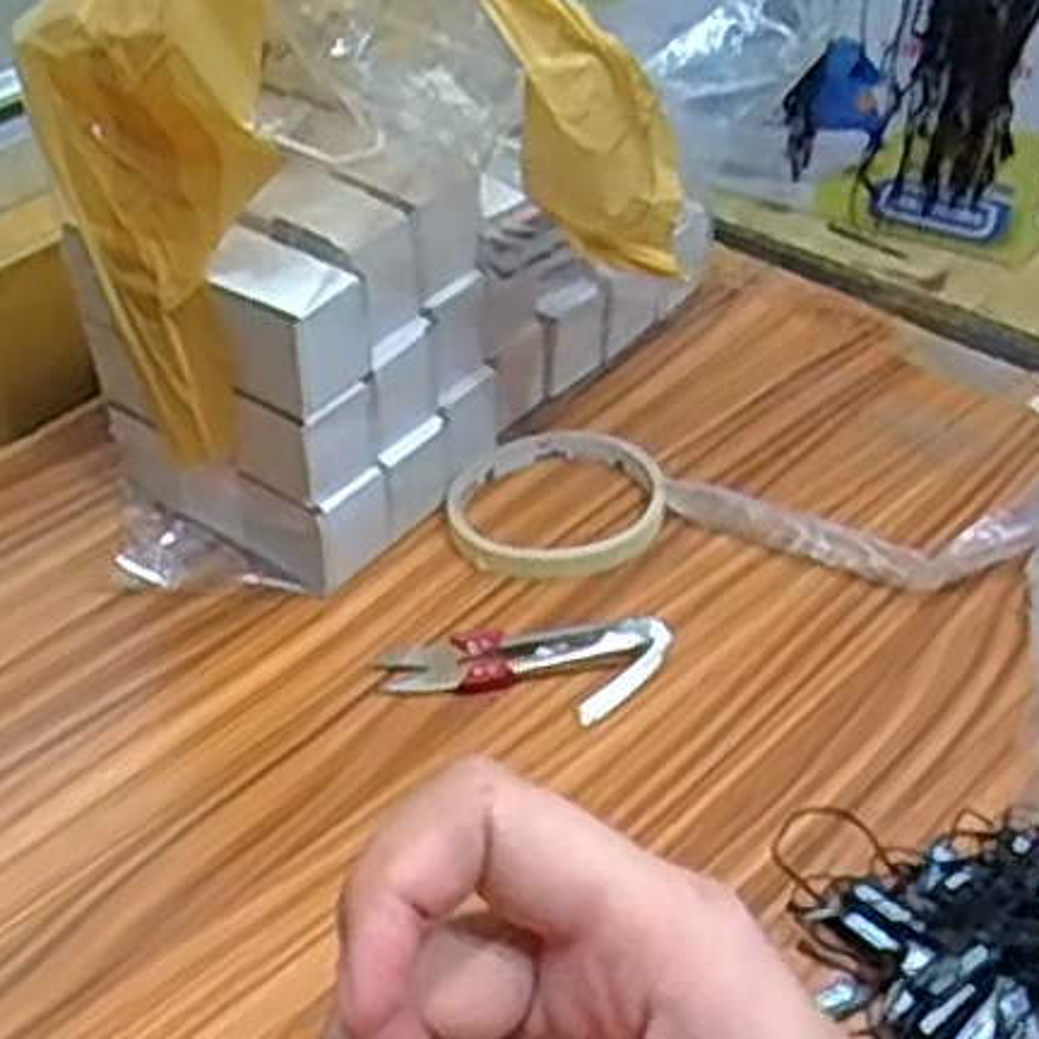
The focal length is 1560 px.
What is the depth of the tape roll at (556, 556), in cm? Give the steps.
Edges: (444, 508), (669, 497)
True span ≈ 9.1 cm
Apparent span = √((669 − 444)² + (508 − 497)²) = 225 px
Depth = focal length × true span ÷ apparent span = 1560 × 9.1 ÷ 225 = 63.1 cm
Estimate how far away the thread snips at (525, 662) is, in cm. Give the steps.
Edges: (380, 690), (665, 662)
True span ≈ 10.5 cm
Apparent span = √((665 − 380)² + (690 − 662)²) = 286 px
Depth = focal length × true span ÷ apparent span = 1560 × 10.5 ÷ 286 = 57.3 cm
